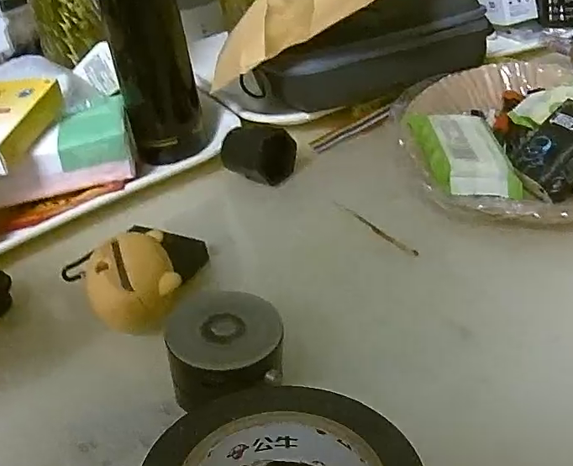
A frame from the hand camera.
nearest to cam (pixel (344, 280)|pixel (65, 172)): Pixel (344, 280).
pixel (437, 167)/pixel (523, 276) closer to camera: Pixel (523, 276).
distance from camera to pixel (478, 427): 28.5cm.
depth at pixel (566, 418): 27.9cm.
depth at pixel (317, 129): 55.7cm.
